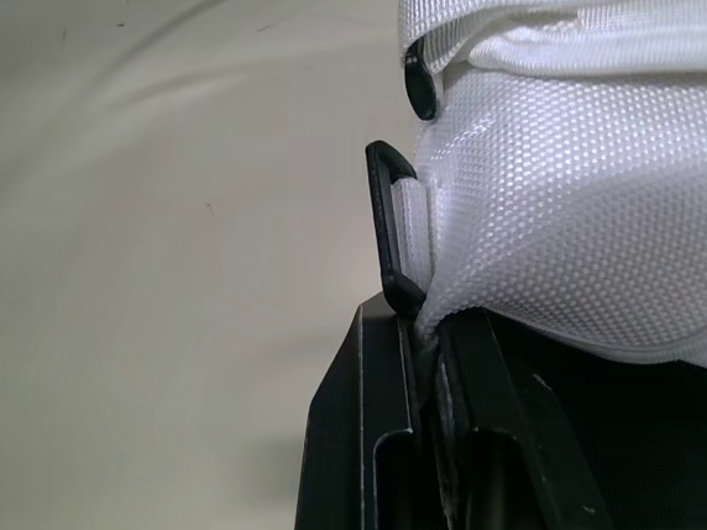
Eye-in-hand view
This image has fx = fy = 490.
What's the depth of the spot at pixel [651, 146] in this frame? 66 millimeters
In this picture, how far from the camera is the spot at pixel [527, 10]? 76 millimeters
What's the range from the camera to the spot at pixel [509, 74]? 81 millimeters
Please report the distance between the lens and the spot at pixel [386, 367]. 66 millimeters
Where along the depth axis is the spot at pixel [496, 295], counting from the camera? 70 millimeters
distance camera the spot at pixel [596, 80] 73 millimeters
Tell me the distance from the viewpoint to the spot at pixel [497, 239]. 68 millimeters
